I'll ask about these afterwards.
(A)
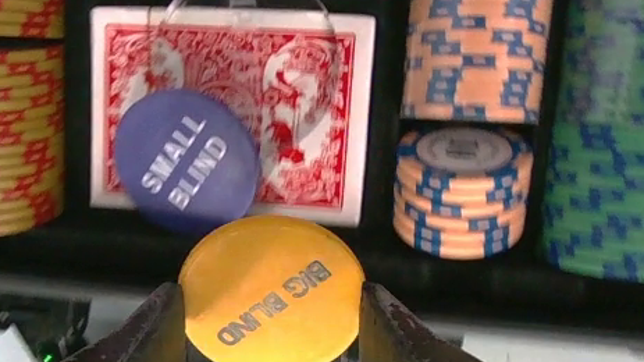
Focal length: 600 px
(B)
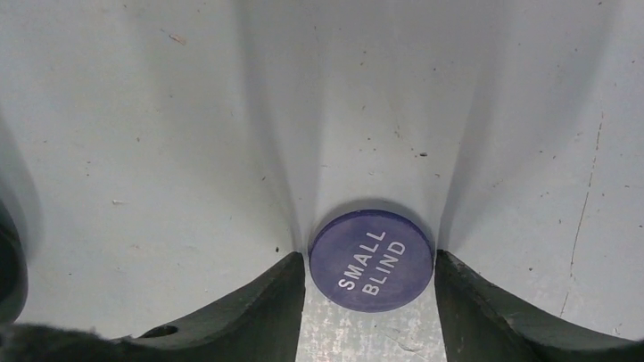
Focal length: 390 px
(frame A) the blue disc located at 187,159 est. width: 0.05 m
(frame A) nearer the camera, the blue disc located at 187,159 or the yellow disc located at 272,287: the yellow disc
